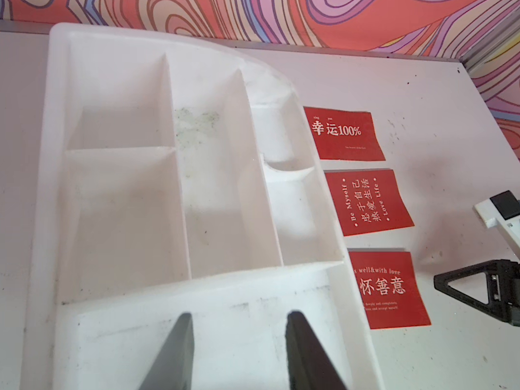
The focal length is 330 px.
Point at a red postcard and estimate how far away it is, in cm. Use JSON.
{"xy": [363, 191], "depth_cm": 52.9}
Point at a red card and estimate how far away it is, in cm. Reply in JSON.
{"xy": [383, 270], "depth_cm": 47.4}
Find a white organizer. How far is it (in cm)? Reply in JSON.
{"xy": [227, 174], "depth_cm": 22.8}
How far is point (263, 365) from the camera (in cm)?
18.7
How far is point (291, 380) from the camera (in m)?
0.09
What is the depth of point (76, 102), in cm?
18.6
